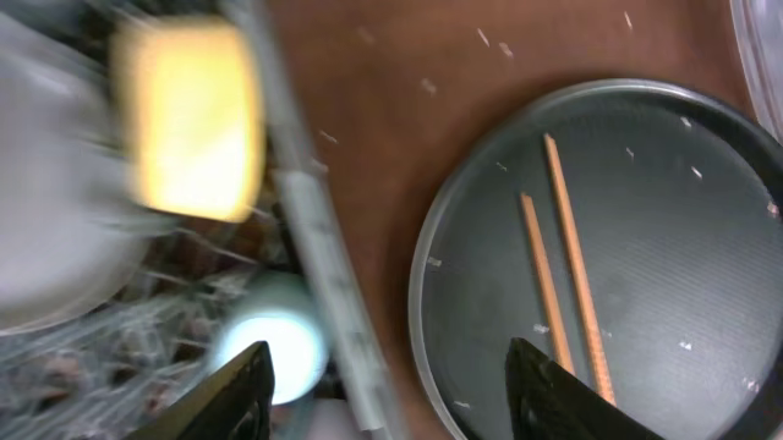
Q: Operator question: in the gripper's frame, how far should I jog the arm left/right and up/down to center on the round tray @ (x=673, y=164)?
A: To line the gripper up with the round tray @ (x=673, y=164) in its own frame, it should move 10.0 in right and 1.5 in down.
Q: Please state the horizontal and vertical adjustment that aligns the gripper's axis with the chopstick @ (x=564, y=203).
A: To line the gripper up with the chopstick @ (x=564, y=203) in its own frame, it should move 6.0 in right and 2.7 in down.
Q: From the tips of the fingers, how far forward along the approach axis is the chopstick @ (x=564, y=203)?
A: 9.9 in in the pointing direction.
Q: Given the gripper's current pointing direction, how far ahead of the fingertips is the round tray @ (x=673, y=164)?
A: 10.7 in ahead.
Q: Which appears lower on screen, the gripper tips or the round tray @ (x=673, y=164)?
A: The gripper tips are lower in the photo.
